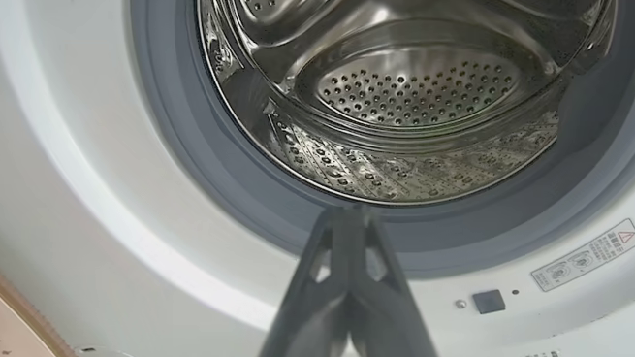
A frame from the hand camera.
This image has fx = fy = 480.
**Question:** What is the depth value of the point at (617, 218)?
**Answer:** 32.4 cm

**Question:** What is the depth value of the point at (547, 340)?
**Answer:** 37.5 cm

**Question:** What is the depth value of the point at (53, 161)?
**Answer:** 36.9 cm

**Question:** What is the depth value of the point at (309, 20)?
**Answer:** 69.6 cm

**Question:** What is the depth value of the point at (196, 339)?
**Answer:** 45.7 cm

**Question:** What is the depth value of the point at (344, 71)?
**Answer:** 72.8 cm

